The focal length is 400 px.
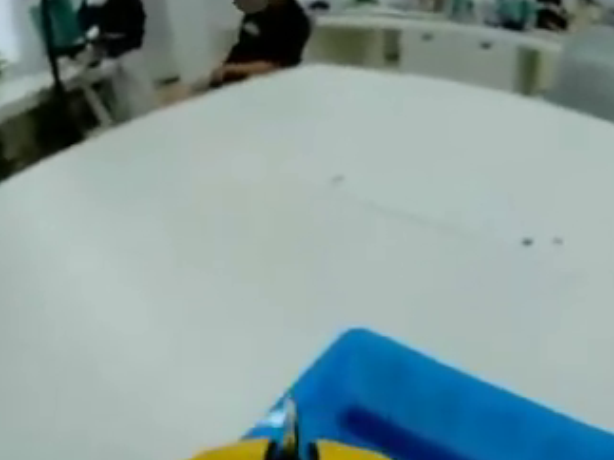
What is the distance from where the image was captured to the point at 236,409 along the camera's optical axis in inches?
8.02

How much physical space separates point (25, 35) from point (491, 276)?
4104 mm

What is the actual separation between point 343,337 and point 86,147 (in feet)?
2.030

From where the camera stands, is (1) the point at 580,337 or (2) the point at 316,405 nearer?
(2) the point at 316,405

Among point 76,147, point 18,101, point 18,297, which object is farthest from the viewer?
point 18,101

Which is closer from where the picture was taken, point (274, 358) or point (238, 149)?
point (274, 358)

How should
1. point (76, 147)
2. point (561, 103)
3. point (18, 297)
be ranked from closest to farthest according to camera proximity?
1. point (18, 297)
2. point (76, 147)
3. point (561, 103)

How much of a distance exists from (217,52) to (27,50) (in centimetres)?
185.9

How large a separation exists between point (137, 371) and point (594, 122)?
0.836 metres

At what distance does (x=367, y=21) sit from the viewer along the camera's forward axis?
2.632 meters

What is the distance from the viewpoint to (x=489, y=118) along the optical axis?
23.88 inches

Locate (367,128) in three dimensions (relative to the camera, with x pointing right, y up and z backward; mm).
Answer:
(89, 147, -566)

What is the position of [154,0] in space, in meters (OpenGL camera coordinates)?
(-1.610, 2.497, -3.623)

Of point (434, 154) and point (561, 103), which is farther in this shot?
point (561, 103)

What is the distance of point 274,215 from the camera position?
373mm

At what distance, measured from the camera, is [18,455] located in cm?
16.4

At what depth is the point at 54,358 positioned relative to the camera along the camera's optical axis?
9.10 inches

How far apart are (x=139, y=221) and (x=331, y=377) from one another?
0.287 metres

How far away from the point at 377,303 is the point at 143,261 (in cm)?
19.7

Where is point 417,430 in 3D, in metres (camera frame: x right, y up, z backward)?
(0.054, -0.096, -0.171)

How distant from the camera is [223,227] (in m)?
0.363

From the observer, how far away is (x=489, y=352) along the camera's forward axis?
22.6 centimetres

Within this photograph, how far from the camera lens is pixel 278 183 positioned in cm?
42.9
